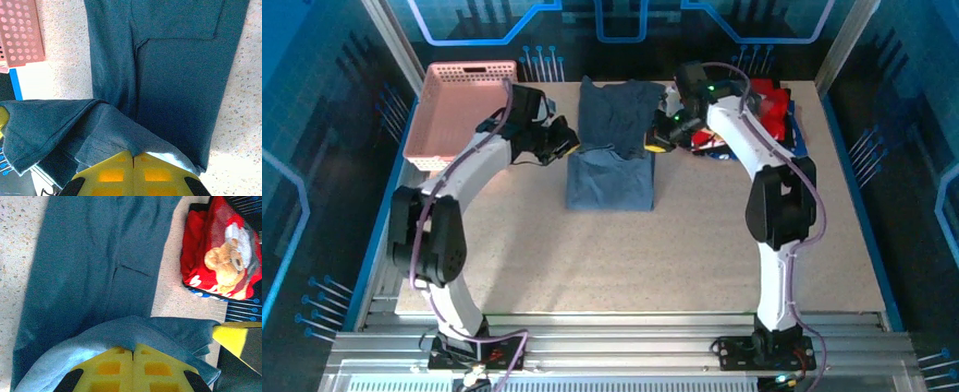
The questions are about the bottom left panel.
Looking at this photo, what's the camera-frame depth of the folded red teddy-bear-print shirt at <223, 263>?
34.4cm
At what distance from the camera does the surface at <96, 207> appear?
22.1cm
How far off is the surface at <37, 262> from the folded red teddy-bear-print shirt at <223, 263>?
35.0cm
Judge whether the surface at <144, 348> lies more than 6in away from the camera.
no
